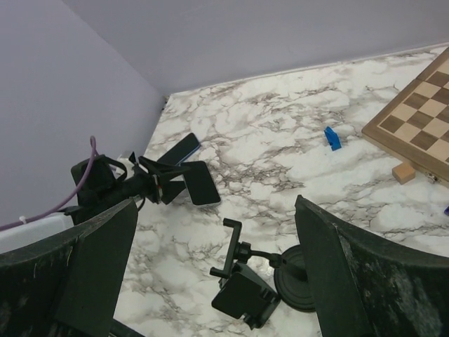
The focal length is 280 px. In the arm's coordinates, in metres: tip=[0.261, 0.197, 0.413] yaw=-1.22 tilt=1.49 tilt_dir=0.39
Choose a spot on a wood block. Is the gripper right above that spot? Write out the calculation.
Wood block: at (403, 172)
Going straight down, the gripper lands at: (347, 305)
Gap right in the picture ≈ 0.142 m
Gap up in the picture ≈ 0.185 m
Picture right, in the arm's axes = (cos(yaw), sin(yaw)) = (cos(-1.22), sin(-1.22)) = (0.344, -0.939)
Picture up, in the arm's axes = (-sin(yaw), cos(yaw)) = (0.939, 0.344)
Move = gap right × picture right + gap up × picture up = 0.142 × (0.344, -0.939) + 0.185 × (0.939, 0.344) = (0.223, -0.070) m
New position = tip + move = (0.261, 0.197) + (0.223, -0.070) = (0.484, 0.127) m
Distance to move = √(0.223² + (-0.070)²) = 0.234 m
Lined up (within 0.02 m)? 0.234 ≥ 0.02, so no
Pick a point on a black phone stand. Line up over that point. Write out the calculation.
Black phone stand: at (295, 277)
Going straight down, the gripper lands at: (347, 305)
Gap right in the picture ≈ -0.073 m
Gap up in the picture ≈ 0.049 m
Picture right, in the arm's axes = (cos(yaw), sin(yaw)) = (cos(-1.22), sin(-1.22)) = (0.344, -0.939)
Picture up, in the arm's axes = (-sin(yaw), cos(yaw)) = (0.939, 0.344)
Move = gap right × picture right + gap up × picture up = -0.073 × (0.344, -0.939) + 0.049 × (0.939, 0.344) = (0.021, 0.085) m
New position = tip + move = (0.261, 0.197) + (0.021, 0.085) = (0.282, 0.282) m
Distance to move = √(0.021² + 0.085²) = 0.088 m
Lined up already (within 0.02 m)? 0.088 ≥ 0.02, so no
